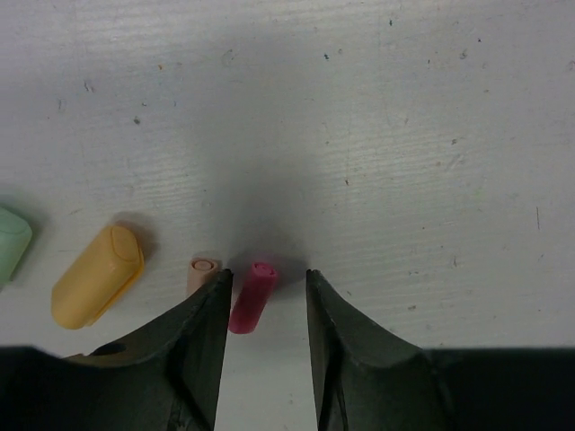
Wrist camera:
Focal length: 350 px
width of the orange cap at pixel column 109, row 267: 22 mm
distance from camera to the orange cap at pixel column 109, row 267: 129 mm
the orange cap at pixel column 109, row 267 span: 44 mm
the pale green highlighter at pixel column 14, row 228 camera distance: 126 mm
